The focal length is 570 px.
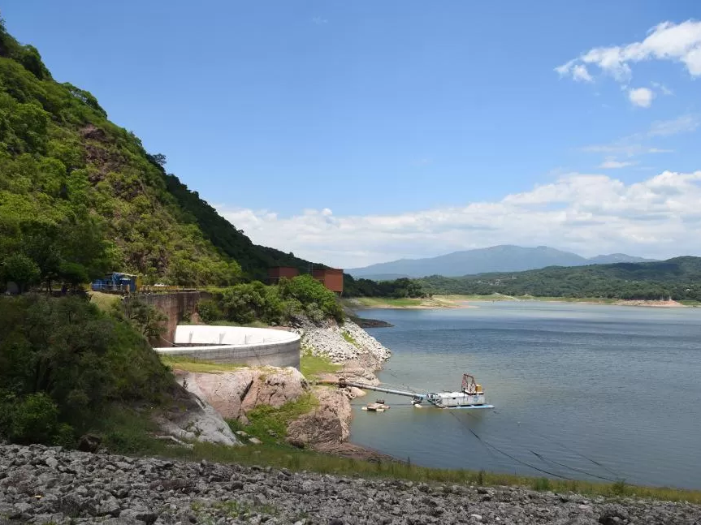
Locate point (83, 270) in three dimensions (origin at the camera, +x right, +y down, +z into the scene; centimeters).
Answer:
(-1449, 44, 3149)

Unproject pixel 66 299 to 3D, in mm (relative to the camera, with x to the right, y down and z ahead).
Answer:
(-10062, 1295, 20571)

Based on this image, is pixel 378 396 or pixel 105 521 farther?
pixel 378 396

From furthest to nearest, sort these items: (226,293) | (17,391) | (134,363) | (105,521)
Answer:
(226,293)
(134,363)
(17,391)
(105,521)

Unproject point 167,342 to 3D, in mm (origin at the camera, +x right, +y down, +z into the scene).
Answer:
(-13788, 6011, 43700)

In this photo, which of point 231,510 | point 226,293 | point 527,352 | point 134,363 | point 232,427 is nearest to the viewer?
point 231,510

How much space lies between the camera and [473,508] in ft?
51.8

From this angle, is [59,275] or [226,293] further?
[226,293]

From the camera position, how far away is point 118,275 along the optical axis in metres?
47.4

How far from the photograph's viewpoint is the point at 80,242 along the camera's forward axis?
117 feet

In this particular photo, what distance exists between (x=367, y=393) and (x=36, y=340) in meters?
33.1

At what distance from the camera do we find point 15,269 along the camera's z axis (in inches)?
1055

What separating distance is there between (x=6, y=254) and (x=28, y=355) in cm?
1216

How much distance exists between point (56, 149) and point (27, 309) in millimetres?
51056

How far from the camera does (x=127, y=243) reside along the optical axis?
2650 inches

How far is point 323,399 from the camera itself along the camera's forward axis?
37637 millimetres

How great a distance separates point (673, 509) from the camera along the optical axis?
61.7ft

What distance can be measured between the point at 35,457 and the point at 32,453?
32cm

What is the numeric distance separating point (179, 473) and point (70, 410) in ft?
19.3

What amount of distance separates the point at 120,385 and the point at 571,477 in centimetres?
2144

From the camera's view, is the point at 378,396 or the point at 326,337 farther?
the point at 326,337

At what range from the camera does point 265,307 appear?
68.3 metres

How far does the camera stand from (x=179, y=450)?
1854 cm
